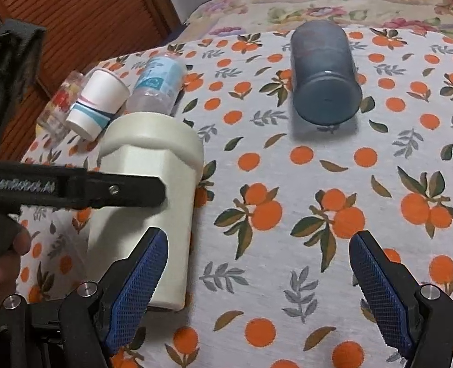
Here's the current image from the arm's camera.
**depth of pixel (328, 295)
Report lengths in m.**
About 0.175 meters.

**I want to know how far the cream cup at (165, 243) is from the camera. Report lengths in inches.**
Depth: 4.6 inches.

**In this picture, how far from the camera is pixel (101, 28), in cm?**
It's about 95.8 centimeters away.

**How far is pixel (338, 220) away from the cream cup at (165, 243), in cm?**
I get 13.6 centimeters.

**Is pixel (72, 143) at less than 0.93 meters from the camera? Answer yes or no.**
yes

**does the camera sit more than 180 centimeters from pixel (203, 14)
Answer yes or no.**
no

